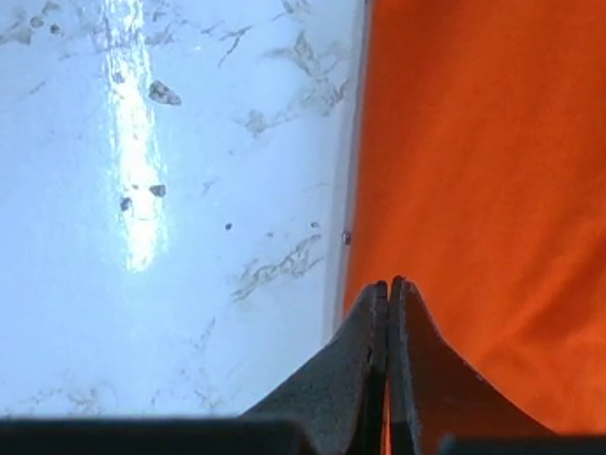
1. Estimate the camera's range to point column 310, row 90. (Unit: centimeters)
about 23.9 centimeters
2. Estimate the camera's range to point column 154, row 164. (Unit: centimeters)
about 24.5 centimeters
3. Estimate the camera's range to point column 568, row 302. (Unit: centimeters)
about 26.6 centimeters
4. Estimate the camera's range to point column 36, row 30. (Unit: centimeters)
about 22.8 centimeters
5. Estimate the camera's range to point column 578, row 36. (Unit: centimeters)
about 23.3 centimeters
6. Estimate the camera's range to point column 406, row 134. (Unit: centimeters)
about 23.9 centimeters
